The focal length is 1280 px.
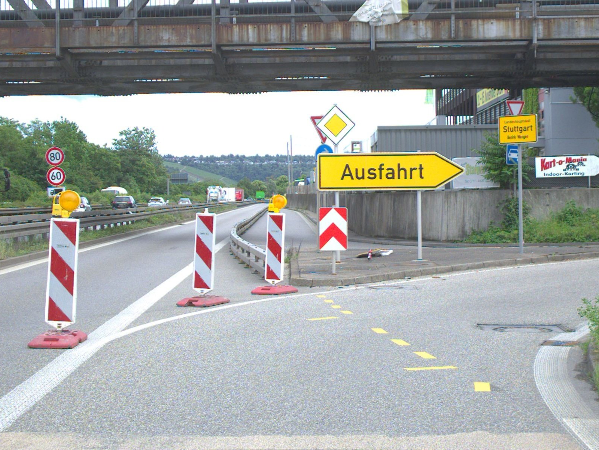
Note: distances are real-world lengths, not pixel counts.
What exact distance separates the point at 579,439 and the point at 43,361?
18.3ft

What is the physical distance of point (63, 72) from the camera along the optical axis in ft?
143

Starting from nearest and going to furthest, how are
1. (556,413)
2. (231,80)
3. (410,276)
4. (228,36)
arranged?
(556,413) → (410,276) → (228,36) → (231,80)

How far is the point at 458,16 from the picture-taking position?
150 feet

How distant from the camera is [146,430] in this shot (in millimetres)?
8493

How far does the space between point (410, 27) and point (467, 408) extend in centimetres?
3159

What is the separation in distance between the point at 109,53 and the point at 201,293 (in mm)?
23861

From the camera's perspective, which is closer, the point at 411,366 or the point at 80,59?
the point at 411,366

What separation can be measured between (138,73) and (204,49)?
8.81ft

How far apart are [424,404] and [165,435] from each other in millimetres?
2249

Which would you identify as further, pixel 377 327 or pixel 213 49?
pixel 213 49

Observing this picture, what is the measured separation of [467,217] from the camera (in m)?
41.3

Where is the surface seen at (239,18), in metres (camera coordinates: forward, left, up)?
(40.38, 1.88, 6.44)

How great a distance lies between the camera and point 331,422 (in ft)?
29.1

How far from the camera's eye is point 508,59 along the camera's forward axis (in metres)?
42.2

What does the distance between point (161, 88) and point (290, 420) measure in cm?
3975

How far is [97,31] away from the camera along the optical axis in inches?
1610

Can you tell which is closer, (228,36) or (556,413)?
(556,413)

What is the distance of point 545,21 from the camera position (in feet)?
130

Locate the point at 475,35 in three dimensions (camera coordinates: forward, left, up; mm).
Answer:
(39921, -5485, 5864)

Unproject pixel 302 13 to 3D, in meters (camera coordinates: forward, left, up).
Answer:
(46.11, -0.10, 7.54)

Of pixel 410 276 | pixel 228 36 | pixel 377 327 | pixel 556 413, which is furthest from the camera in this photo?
pixel 228 36

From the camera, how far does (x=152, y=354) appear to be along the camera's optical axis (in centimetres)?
1240
